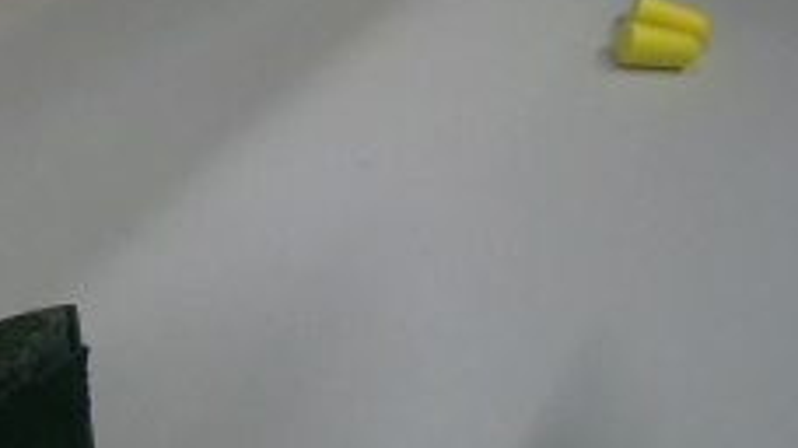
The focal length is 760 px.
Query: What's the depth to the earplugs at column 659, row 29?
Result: 22.2 cm, roughly.
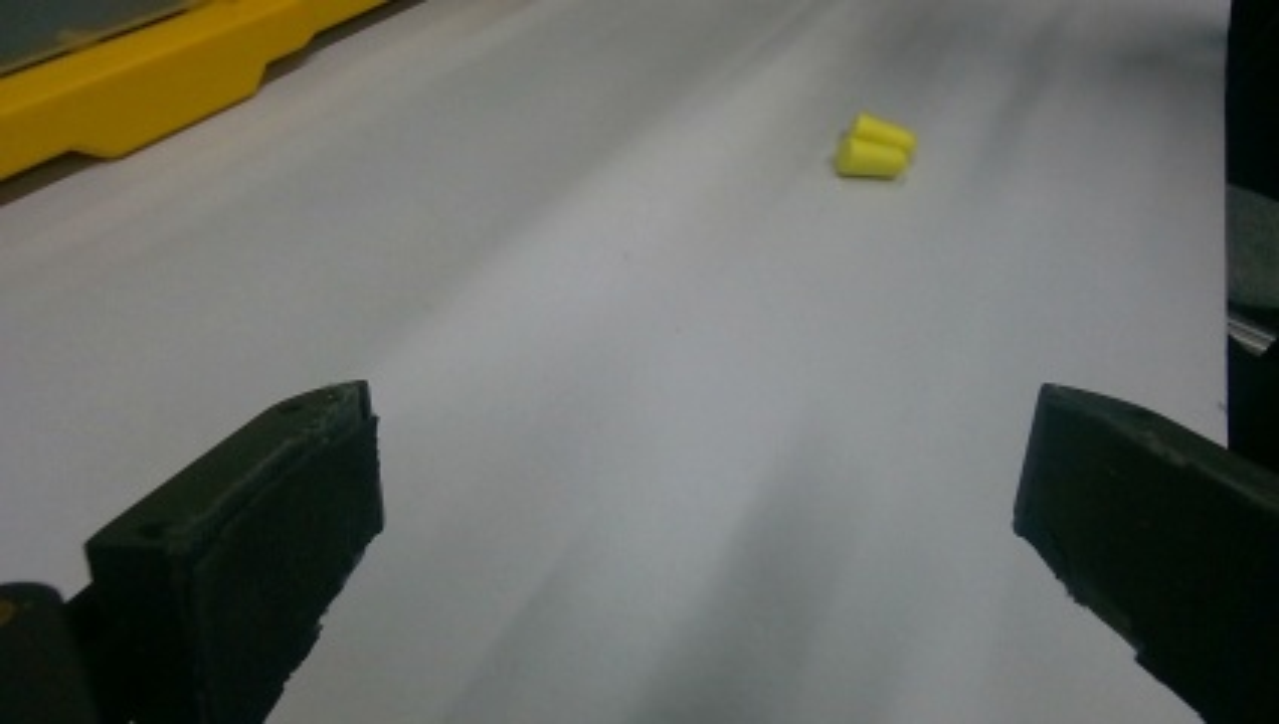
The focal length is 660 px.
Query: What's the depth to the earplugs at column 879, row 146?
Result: 22.9 cm, roughly.
